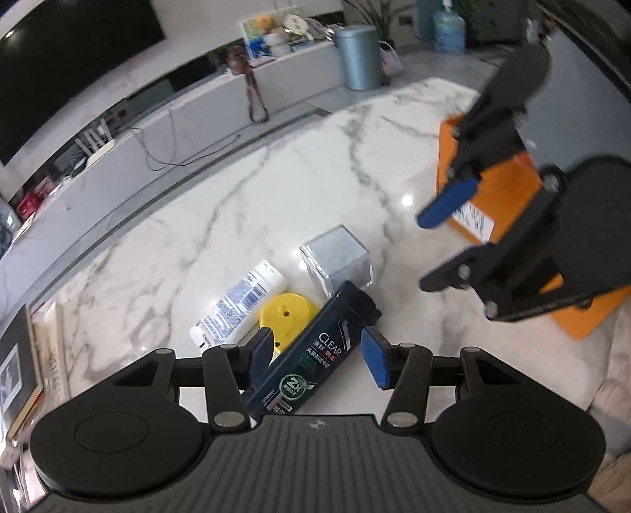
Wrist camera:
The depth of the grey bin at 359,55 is 1.352 metres.
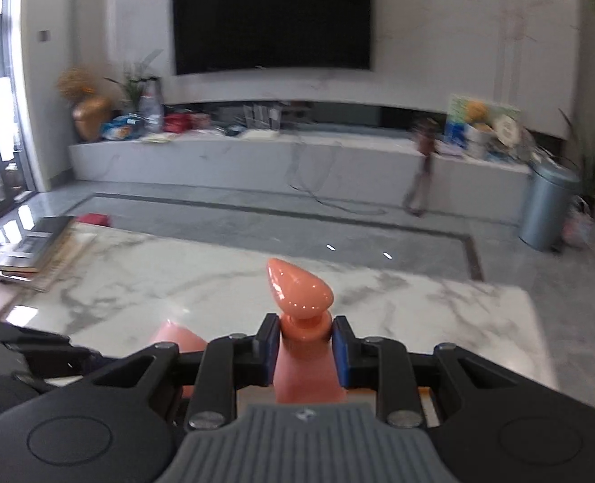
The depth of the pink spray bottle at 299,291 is 0.135 metres.
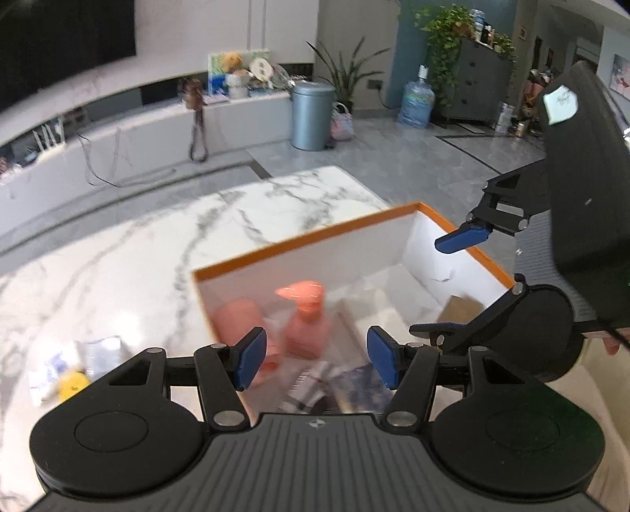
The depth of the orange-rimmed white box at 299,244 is 0.300 metres.
